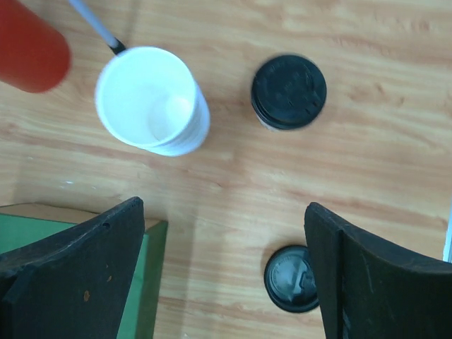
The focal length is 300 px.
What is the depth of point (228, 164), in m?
0.46
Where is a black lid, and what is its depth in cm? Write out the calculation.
Pixel: (289, 82)
Opposite edges: (251, 92), (325, 92)
Size in pixels = 325 - 251 = 74 px
Actual size ~ 8.4 cm
Distance = focal length * actual size / size in pixels = 300 * 8.4 / 74 = 34.1 cm
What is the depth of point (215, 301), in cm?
45.4
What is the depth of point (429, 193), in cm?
46.3
